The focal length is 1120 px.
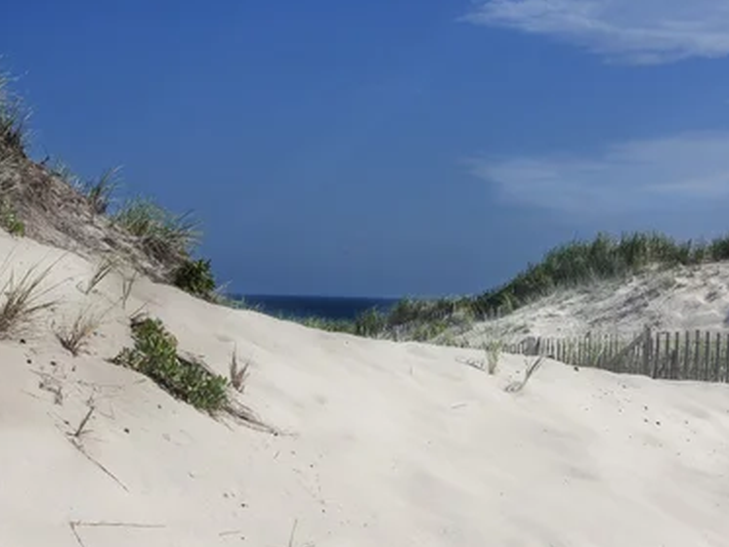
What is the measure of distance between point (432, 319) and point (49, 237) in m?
18.9

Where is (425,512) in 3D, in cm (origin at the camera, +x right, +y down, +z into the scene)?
(29, 113, 527)

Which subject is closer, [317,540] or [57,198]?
[317,540]

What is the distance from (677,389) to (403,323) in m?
17.6

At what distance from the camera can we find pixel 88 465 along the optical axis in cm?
438

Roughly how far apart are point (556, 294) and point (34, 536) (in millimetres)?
22467

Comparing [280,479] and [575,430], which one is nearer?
[280,479]

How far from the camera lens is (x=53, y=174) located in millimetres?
8791

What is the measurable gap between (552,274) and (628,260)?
6.14 feet

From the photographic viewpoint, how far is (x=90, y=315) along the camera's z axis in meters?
5.52

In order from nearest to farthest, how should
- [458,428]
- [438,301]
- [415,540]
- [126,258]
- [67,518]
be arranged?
[67,518]
[415,540]
[458,428]
[126,258]
[438,301]

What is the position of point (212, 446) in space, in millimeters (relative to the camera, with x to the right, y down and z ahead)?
(-684, 776, 5014)

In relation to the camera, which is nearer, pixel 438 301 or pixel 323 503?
pixel 323 503

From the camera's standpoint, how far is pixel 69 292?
574 centimetres

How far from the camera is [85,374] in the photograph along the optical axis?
5.00 meters

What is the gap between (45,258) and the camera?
6.01m

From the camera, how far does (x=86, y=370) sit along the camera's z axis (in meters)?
5.04

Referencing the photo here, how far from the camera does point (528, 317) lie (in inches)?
946

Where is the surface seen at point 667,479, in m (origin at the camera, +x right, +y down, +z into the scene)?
(1.88, 1.28, 6.94)

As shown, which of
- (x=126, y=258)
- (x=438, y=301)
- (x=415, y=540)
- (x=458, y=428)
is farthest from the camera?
(x=438, y=301)

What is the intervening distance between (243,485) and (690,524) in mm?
2835

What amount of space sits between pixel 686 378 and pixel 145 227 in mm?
7437

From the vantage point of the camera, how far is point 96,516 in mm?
4110
